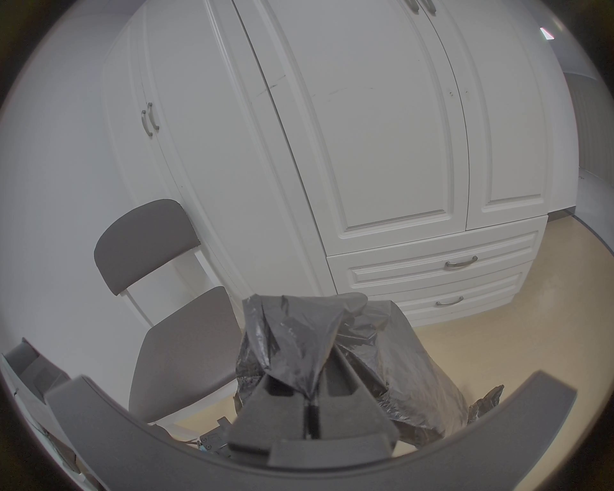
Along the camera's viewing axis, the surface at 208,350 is 30.1 cm out.
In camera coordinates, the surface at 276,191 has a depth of 39.5 cm.
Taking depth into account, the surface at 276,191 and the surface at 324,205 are 12.3 cm apart.
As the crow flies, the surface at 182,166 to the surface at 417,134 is 61.9 cm.
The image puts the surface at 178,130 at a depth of 33.8 cm.
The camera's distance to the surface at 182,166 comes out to 39.9 cm.
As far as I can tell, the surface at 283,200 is 40.3 cm from the camera.
